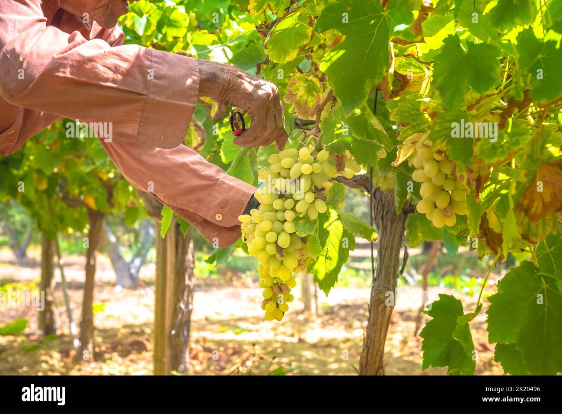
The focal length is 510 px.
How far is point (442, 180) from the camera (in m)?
0.985
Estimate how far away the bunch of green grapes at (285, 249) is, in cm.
106.5
